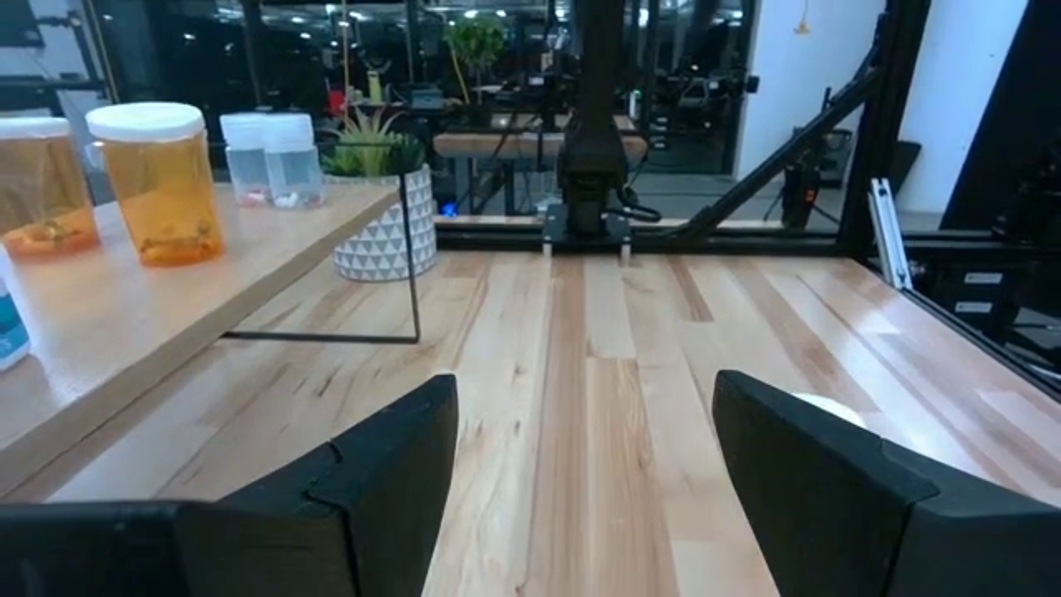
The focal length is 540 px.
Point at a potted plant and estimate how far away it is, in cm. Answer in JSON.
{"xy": [377, 155], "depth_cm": 61.1}
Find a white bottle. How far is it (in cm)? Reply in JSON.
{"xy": [12, 330], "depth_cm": 17.2}
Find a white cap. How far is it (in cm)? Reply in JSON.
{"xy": [150, 121], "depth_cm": 24.8}
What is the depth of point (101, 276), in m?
0.254
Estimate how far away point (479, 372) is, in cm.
45.7
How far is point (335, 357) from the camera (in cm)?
47.9
